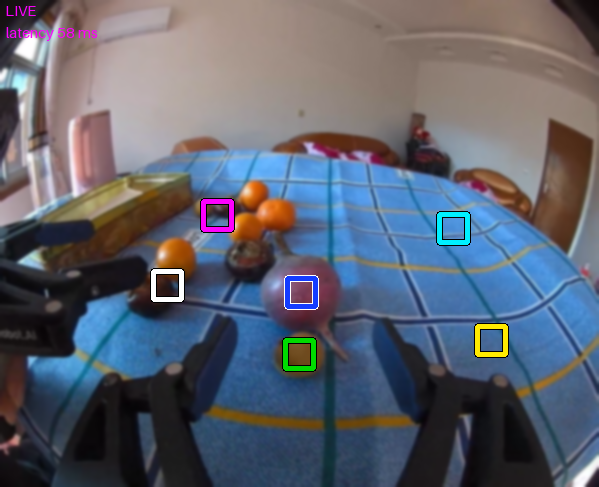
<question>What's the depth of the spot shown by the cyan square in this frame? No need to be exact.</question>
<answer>about 30 cm</answer>
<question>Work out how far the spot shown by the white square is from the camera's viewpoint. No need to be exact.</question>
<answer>about 16 cm</answer>
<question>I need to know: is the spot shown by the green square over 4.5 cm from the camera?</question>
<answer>yep</answer>
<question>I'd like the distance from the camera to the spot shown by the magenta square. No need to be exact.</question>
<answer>about 32 cm</answer>
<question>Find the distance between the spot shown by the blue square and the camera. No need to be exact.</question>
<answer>about 13 cm</answer>
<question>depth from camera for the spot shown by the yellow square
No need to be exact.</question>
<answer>about 13 cm</answer>
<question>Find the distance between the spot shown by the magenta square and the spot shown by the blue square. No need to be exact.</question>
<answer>about 23 cm</answer>
